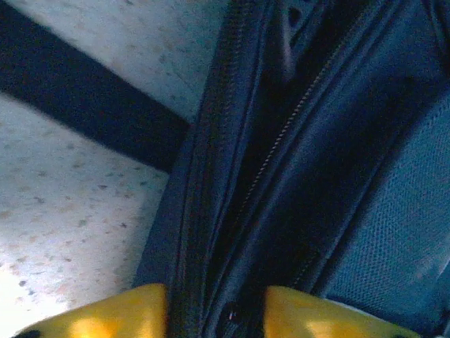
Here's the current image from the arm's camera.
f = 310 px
- Splitting the image down the middle and listing items per half, on which half's list, right or left, does the bag at (x=316, y=183) not appear?
- Left
- If someone blew on the bag at (x=316, y=183) from the side facing away from the middle of the photo, which way would it drift in the image, right or left?
- Left
